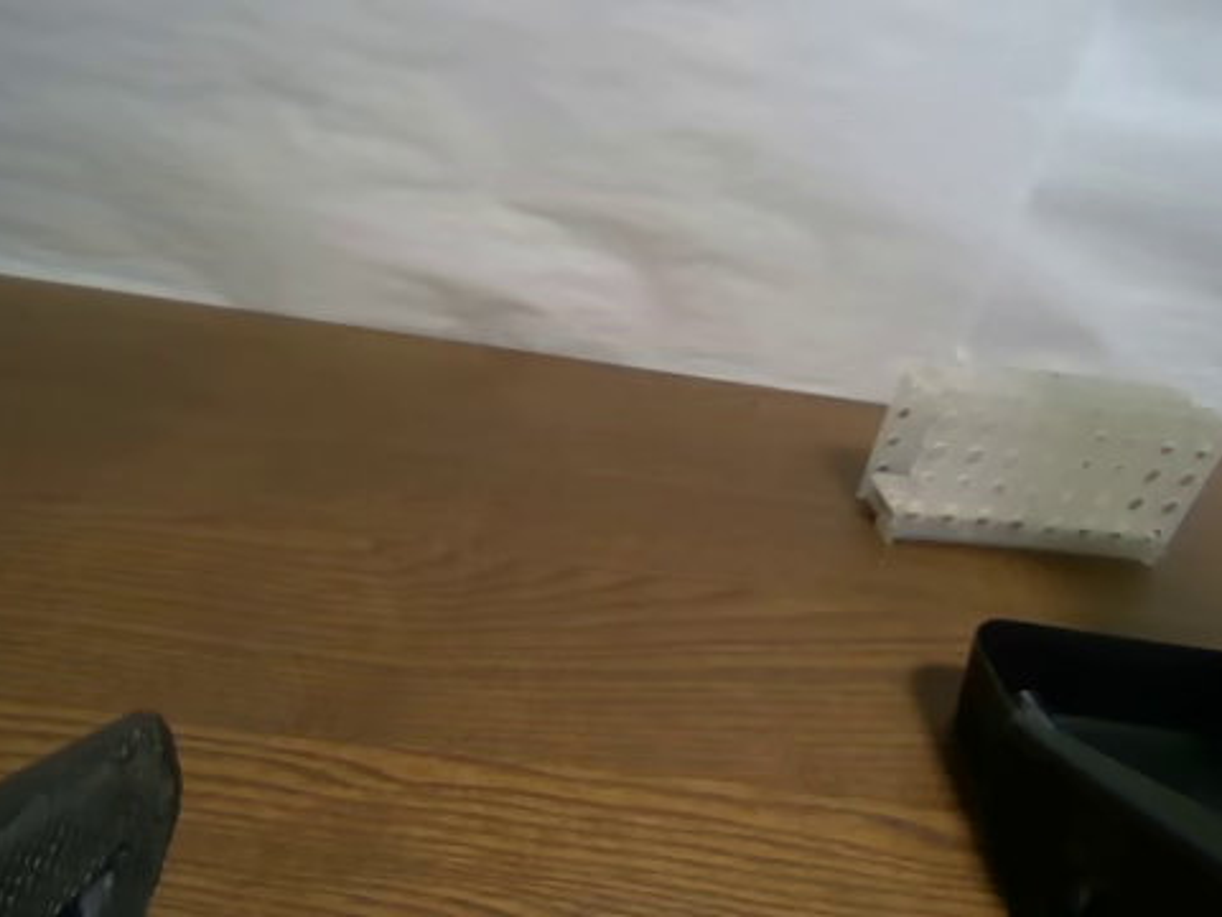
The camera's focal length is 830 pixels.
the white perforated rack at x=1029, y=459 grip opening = 10.3 cm
